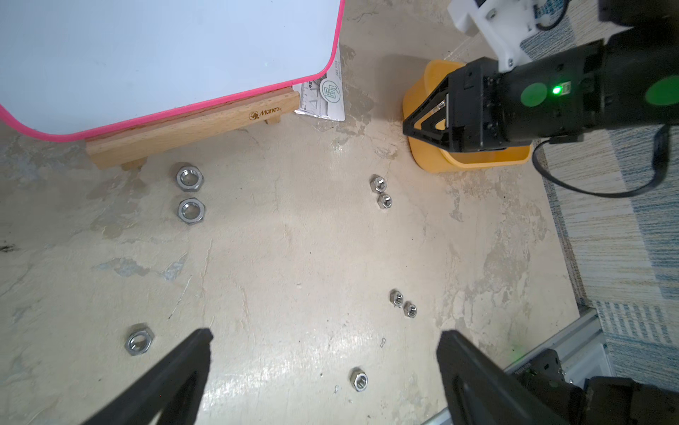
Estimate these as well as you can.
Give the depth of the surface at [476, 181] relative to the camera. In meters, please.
0.448m
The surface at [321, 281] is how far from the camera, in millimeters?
292mm
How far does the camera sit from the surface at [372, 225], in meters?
0.336m
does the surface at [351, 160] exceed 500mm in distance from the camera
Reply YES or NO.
NO
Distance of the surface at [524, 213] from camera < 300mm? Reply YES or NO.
NO
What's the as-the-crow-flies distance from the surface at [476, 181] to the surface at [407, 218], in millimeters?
188mm
